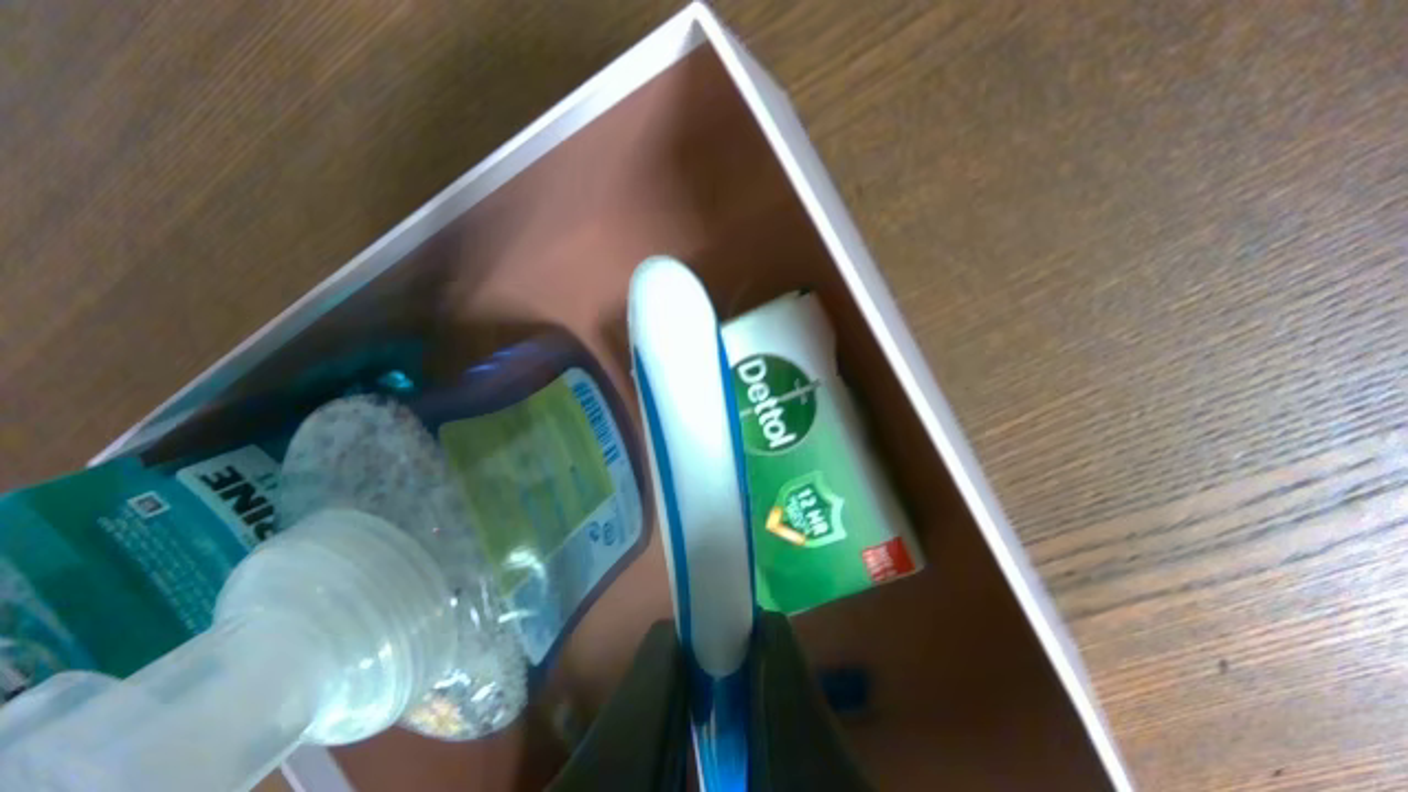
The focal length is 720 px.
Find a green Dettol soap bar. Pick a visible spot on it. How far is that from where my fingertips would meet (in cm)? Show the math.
Where the fingertips would meet: at (696, 655), depth ≈ 9.5 cm
Green Dettol soap bar: at (832, 535), depth ≈ 20.2 cm
Forward = object depth - fingertip depth = 20.2 - 9.5 = 10.7 cm
Right of the fingertips ≈ 3.8 cm
Down from the fingertips ≈ 0.5 cm
Total distance = √(forward² + right² + down²) = √(10.7² + 3.8² + 0.5²) = 11.4 cm
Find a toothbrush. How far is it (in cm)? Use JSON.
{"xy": [687, 449], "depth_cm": 8.0}
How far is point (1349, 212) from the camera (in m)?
0.176
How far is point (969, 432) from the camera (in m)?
0.213
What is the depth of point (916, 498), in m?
0.221
